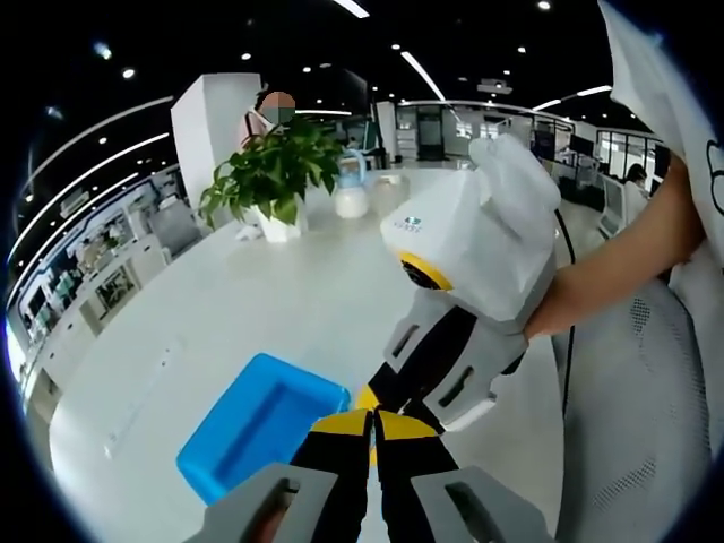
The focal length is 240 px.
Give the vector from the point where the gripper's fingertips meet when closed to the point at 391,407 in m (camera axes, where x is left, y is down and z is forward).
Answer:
(-0.008, 0.021, 0.035)

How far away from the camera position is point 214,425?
179 mm

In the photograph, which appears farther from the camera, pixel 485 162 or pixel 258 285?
pixel 258 285

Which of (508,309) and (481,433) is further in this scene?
(481,433)

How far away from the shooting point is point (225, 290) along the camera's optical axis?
18.62 inches

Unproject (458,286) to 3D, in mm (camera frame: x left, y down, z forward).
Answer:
(-34, -2, 93)

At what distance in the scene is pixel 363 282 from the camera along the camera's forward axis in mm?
429

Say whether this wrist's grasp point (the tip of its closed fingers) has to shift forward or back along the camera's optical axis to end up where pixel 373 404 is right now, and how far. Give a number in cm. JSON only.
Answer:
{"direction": "forward", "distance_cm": 4.1}

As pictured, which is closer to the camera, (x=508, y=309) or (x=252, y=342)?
(x=508, y=309)

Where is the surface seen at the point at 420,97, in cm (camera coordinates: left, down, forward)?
(-106.9, -464.3, 425.8)

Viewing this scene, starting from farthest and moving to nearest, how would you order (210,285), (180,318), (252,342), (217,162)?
(217,162) → (210,285) → (180,318) → (252,342)

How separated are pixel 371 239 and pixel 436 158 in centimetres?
562.7

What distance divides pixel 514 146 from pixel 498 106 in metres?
6.350

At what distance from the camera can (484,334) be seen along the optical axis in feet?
0.404

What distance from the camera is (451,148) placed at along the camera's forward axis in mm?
4854

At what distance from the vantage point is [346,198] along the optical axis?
0.666 meters

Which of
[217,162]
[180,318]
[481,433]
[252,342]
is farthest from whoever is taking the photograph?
[217,162]

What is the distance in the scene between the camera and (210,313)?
408 millimetres

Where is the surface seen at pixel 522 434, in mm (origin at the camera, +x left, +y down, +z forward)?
(-151, 147, 181)

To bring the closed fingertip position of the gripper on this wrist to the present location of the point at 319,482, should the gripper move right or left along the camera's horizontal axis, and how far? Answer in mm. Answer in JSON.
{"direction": "left", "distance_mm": 19}

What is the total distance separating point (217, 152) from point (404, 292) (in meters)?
3.074

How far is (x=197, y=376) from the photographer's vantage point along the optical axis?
28.3 cm

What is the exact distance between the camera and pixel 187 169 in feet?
7.116

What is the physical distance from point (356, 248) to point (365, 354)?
30.2cm

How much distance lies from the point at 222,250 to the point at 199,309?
337mm

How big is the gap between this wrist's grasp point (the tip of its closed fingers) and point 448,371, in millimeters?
44

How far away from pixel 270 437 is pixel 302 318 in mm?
197
